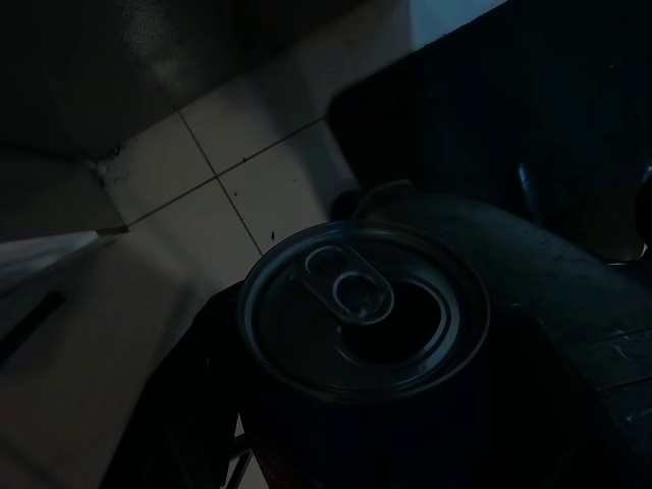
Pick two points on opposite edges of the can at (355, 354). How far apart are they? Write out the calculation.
Real size ≈ 4.2 cm
Edge pixels: (247, 354), (482, 354)
Size in the image = 482 - 247 = 235 px
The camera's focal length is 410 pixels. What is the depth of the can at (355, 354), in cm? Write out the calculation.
Distance from the camera = focal length × real size / size in the image = 410 × 4.2 / 235 = 7.3 cm
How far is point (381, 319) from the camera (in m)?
0.074
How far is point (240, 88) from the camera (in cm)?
52.4
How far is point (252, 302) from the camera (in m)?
0.078
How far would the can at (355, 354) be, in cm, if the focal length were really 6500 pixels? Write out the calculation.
Distance from the camera = focal length × real size / size in the image = 6500 × 4.2 / 235 = 116.2 cm
